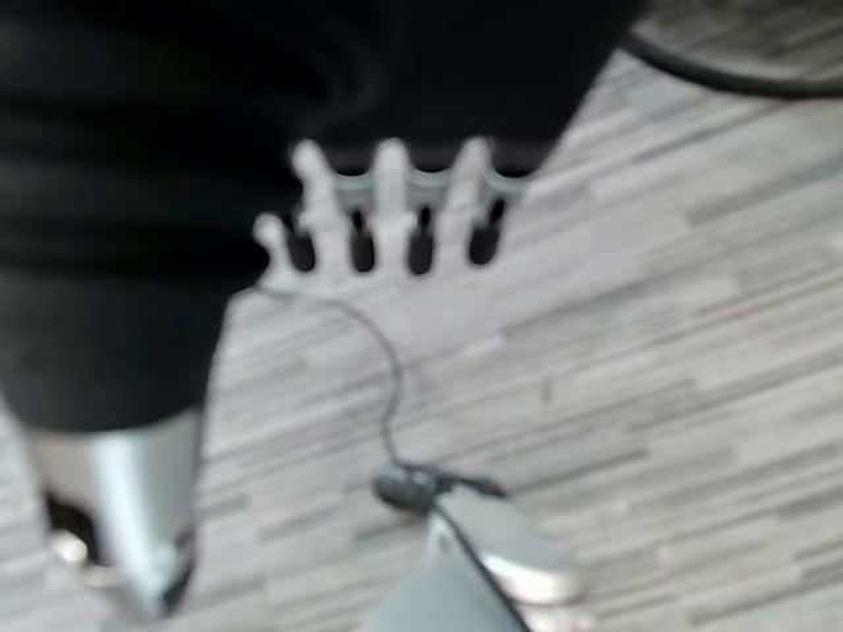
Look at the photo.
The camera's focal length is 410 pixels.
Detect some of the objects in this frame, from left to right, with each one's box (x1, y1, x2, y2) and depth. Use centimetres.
1. black plastic part: [285, 229, 317, 273]; 13.9 cm
2. black plastic part: [371, 462, 507, 516]; 57.8 cm
3. black cable: [623, 32, 843, 100]; 64.8 cm

